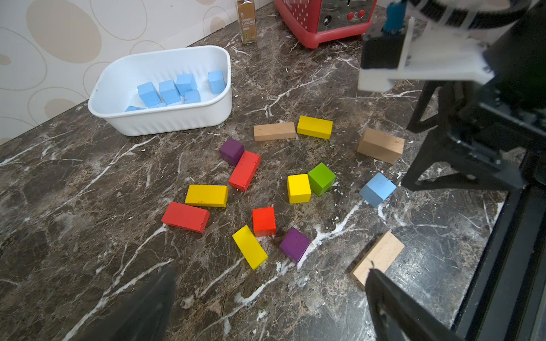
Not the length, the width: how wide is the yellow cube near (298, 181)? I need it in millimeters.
32 mm
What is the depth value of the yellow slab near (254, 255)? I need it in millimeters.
248 mm
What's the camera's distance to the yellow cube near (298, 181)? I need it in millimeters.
277 mm
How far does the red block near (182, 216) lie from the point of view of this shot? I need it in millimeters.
275 mm
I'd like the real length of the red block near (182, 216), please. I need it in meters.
0.063 m
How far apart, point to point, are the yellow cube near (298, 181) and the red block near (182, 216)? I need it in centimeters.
17.3 cm
